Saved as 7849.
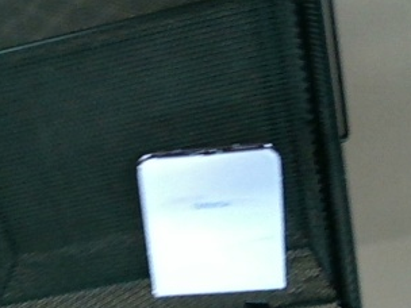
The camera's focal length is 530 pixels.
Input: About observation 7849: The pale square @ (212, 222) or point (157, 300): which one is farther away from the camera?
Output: point (157, 300)
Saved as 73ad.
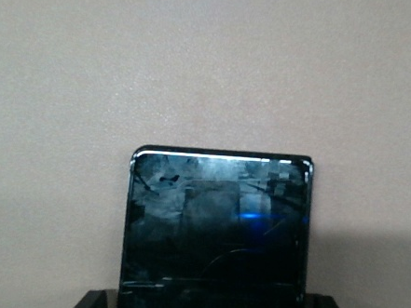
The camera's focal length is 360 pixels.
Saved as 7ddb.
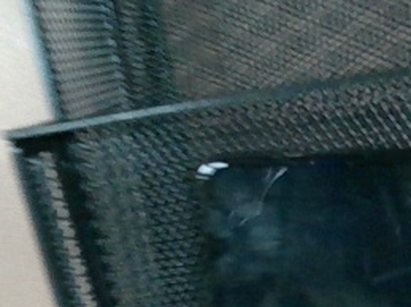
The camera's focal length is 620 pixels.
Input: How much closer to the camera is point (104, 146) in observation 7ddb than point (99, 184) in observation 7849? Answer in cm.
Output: 21.7
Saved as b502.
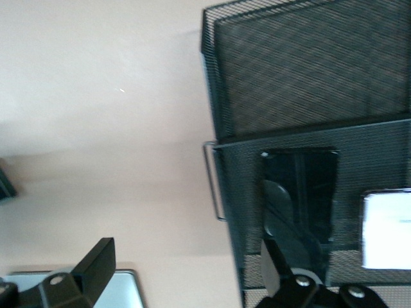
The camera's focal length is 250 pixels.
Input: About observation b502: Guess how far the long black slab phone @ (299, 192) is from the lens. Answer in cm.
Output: 25.2
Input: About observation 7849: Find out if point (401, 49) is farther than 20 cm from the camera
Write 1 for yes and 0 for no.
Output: 1
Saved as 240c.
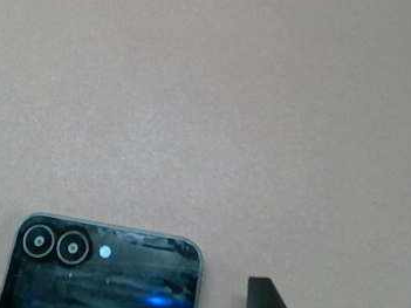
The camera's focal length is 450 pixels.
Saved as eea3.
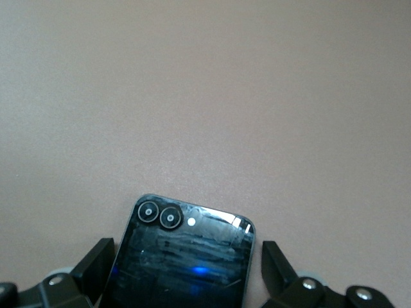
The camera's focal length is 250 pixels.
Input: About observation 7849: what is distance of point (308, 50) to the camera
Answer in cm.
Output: 27.5
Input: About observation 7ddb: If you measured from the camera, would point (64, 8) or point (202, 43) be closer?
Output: point (64, 8)
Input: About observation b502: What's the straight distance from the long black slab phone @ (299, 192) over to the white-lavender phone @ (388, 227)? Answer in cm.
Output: 8.7
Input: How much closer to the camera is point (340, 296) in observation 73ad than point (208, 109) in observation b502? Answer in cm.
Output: 23.1
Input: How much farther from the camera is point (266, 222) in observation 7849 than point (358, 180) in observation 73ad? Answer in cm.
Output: 14.8
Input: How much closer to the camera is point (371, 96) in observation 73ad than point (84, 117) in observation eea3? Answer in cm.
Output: 4.2
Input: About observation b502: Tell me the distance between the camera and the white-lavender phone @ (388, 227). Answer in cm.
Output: 23.5
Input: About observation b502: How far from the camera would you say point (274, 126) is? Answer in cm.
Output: 36.2
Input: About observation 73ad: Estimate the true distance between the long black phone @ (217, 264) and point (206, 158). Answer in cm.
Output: 4.1
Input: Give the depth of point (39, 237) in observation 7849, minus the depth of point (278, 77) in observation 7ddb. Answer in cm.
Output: 12.8
